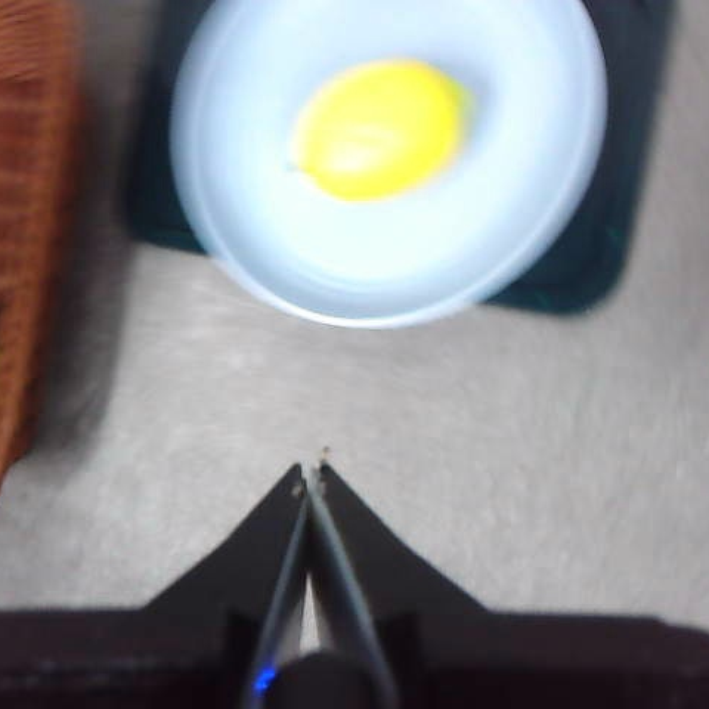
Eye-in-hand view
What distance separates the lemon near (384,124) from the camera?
about 11.1 inches
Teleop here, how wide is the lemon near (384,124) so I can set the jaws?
about 2.7 inches
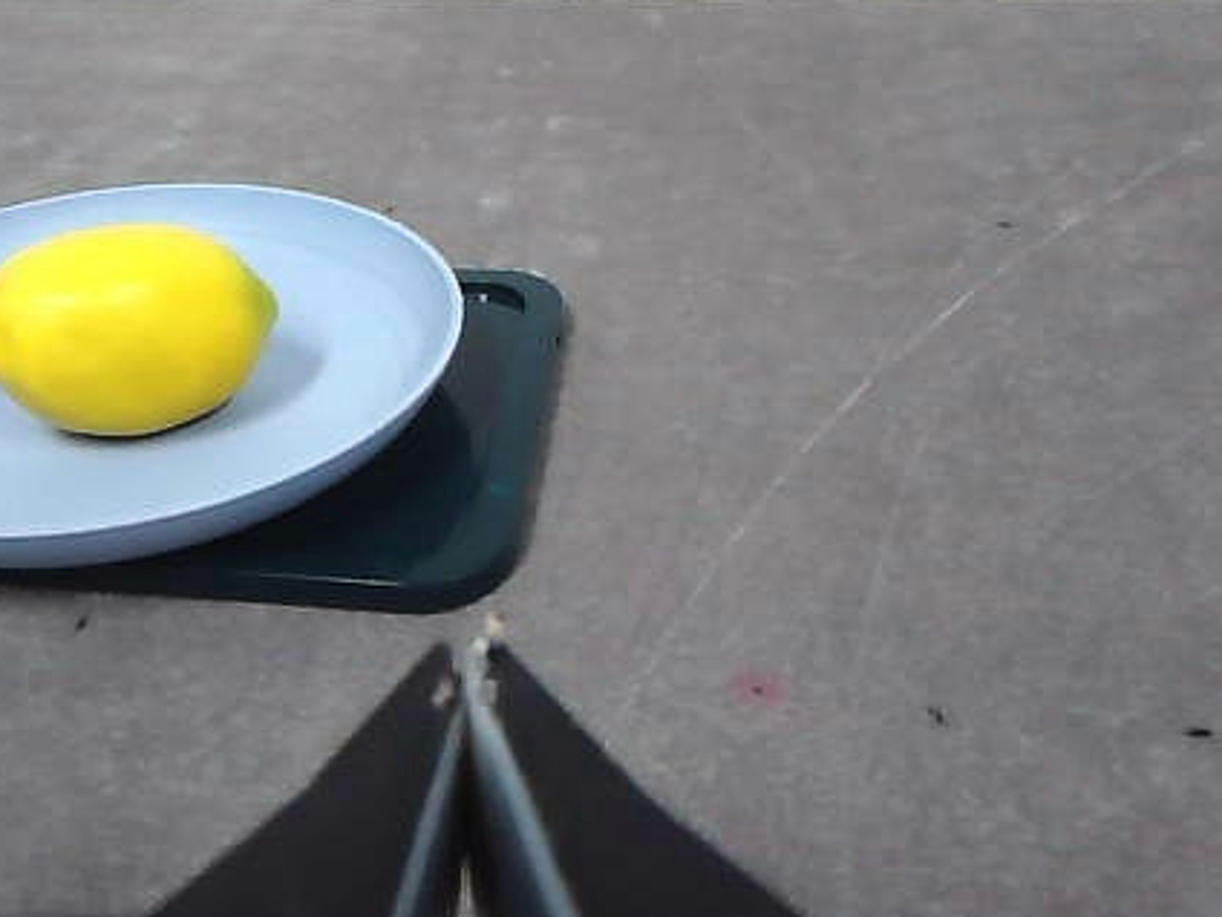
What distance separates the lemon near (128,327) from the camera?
about 13.0 inches
